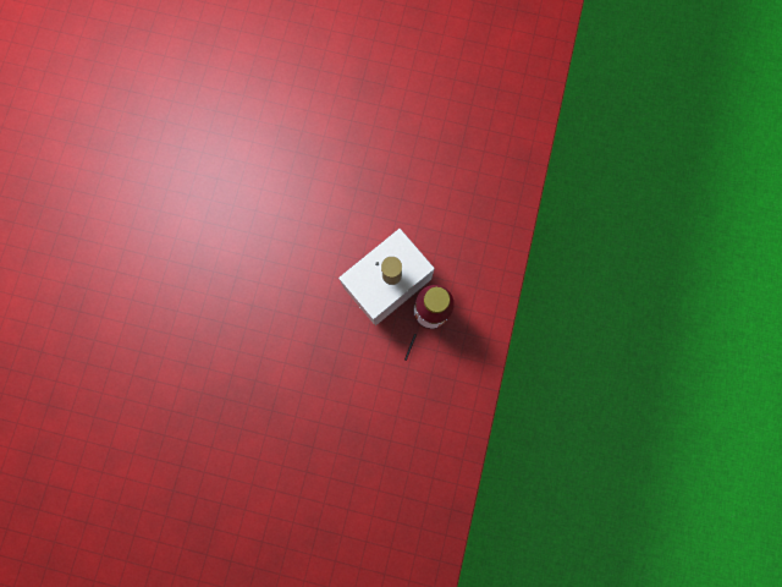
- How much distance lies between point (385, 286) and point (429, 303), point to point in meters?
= 0.071
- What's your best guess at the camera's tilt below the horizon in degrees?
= 81
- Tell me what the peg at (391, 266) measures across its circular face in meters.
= 0.025
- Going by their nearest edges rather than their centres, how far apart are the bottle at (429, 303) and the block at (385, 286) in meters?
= 0.011
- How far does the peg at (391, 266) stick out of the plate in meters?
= 0.055
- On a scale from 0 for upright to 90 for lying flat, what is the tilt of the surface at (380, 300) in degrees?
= 90
